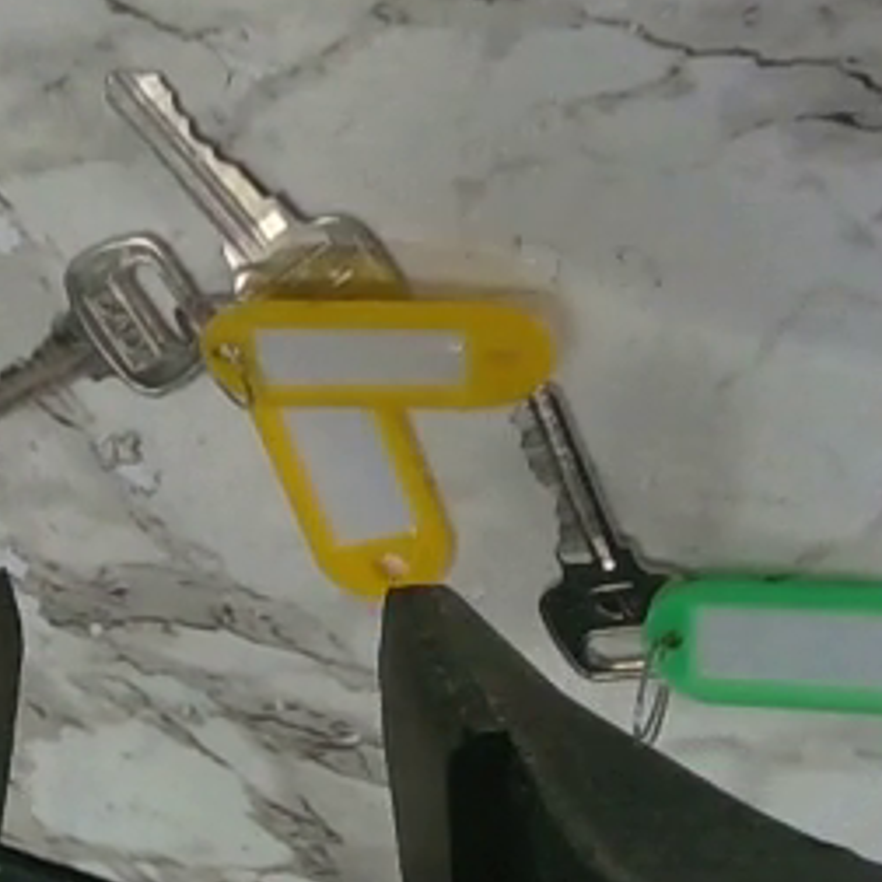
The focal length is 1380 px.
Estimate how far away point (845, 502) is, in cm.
18.9
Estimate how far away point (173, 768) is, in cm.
26.9
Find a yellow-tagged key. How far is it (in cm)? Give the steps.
Pixel: (369, 355)
Edges: (204, 353), (554, 353)
Span in pixels = 554 - 204 = 350 px
Real span: about 4.9 cm
Depth = focal length * real span / span in pixels = 1380 * 4.9 / 350 = 19.3 cm
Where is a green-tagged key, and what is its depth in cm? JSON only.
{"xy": [827, 645], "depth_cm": 19.8}
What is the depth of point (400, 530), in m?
0.217
